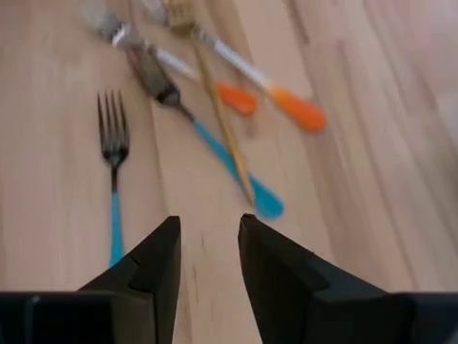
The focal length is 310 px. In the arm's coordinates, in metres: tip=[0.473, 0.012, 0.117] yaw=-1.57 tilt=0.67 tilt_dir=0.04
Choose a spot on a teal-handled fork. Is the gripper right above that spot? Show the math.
Teal-handled fork: pixel (114, 139)
Spot straight below the gripper: (203, 251)
Error right in the image ≈ -0.069 m
Error up in the image ≈ 0.085 m
Image right, in the arm's axes = (cos(yaw), sin(yaw)) = (cos(-1.57), sin(-1.57)) = (0.001, -1.000)
Image up, in the arm's axes = (-sin(yaw), cos(yaw)) = (1.000, 0.001)
Move = error right × image right + error up × image up = -0.069 × (0.001, -1.000) + 0.085 × (1.000, 0.001) = (0.085, 0.069) m
New position = tip + move = (0.473, 0.012) + (0.085, 0.069) = (0.558, 0.081) m
Distance to move = √(0.085² + 0.069²) = 0.109 m
Lined up (within 0.02 m)? 0.109 ≥ 0.02, so no
